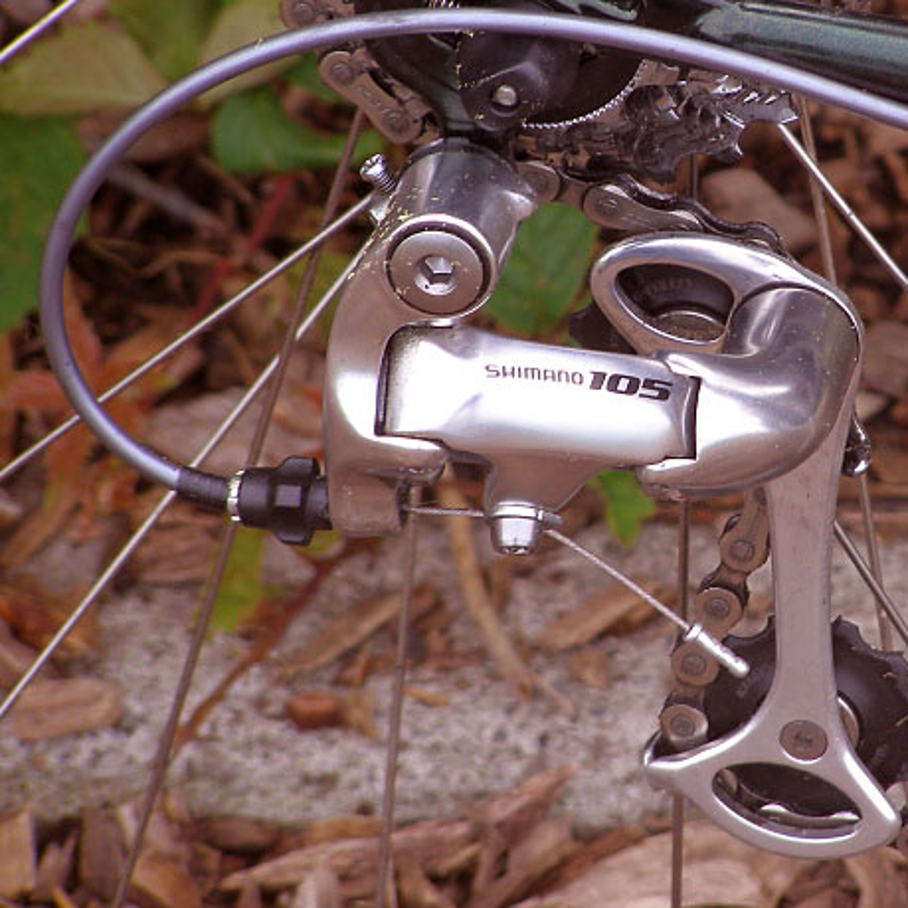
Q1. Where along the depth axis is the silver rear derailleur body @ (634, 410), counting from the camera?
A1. Somewhere near 41.4 centimeters.

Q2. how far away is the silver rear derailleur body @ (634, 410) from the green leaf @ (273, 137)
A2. I'd say 21.1 centimeters.

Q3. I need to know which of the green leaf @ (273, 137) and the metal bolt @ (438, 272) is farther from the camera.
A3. Probably the green leaf.

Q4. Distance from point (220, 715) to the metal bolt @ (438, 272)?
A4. It comes to 20.5 centimeters.

